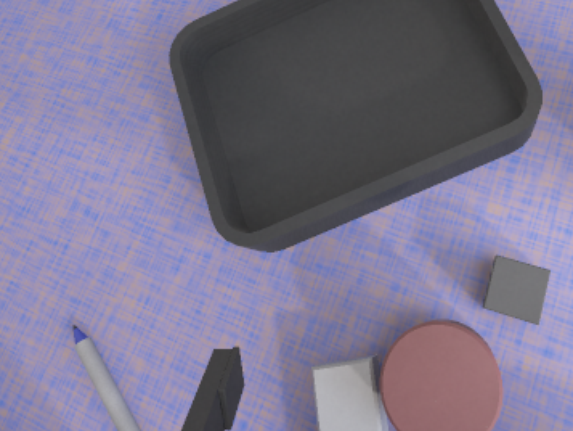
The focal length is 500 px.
Camera distance of the cylinder at (442, 386)?

Roughly 18.6 cm

Camera distance of the pen at (119, 412)?

Roughly 25.8 cm

Camera distance of the tray at (350, 87)?

Roughly 25.0 cm

Camera distance of the spot at (73, 399)?

Roughly 27.6 cm

Camera distance of the spot at (113, 158)?

Roughly 29.5 cm

Camera distance of the spot at (302, 425)?

Roughly 23.4 cm

